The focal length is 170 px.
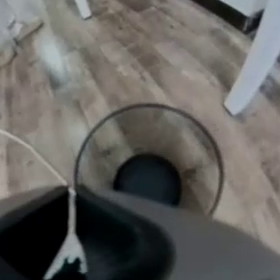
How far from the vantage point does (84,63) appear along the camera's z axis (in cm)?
71.7

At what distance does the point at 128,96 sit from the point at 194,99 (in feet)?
0.769

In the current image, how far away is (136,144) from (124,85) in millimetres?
246

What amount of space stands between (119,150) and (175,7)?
822 mm

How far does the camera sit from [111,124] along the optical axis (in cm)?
60.4

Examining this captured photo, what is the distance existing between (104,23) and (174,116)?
66.7 centimetres

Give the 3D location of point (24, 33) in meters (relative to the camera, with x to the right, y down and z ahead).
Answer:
(-0.768, -0.748, 0.854)

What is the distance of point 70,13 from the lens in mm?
911

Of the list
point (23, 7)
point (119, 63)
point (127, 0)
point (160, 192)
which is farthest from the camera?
point (23, 7)

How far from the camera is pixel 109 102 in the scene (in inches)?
24.96

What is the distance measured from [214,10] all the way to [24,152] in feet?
3.629

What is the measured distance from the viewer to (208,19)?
74.7 cm

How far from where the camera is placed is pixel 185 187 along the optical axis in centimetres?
52.6

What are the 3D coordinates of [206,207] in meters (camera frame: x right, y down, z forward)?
(0.190, 0.187, 0.505)

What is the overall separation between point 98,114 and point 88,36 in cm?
49.8

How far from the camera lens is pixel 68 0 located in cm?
99.4

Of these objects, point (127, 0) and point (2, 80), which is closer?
point (2, 80)

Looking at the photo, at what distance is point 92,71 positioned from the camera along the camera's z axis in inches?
27.41

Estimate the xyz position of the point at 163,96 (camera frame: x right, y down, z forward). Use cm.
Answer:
(9.0, -15.1, 62.7)

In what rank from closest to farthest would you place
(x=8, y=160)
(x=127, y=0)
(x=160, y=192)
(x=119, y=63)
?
(x=160, y=192) → (x=8, y=160) → (x=119, y=63) → (x=127, y=0)

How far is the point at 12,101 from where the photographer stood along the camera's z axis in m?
0.675

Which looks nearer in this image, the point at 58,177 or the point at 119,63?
the point at 58,177
